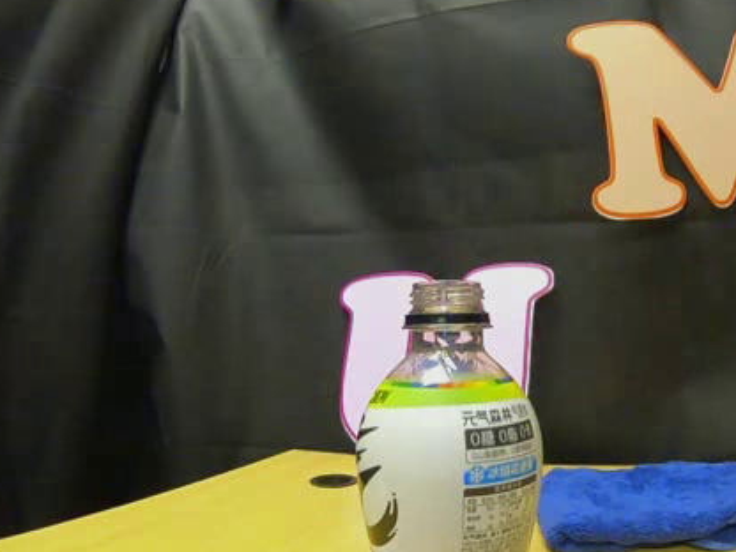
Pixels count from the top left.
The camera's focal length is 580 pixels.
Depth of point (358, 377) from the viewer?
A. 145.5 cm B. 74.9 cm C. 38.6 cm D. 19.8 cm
B
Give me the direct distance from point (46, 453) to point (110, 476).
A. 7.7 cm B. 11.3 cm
B
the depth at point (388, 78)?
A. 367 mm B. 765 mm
B
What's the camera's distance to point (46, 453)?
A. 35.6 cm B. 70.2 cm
B
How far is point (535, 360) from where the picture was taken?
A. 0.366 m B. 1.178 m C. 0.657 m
C
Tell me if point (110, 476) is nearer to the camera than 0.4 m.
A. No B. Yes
A
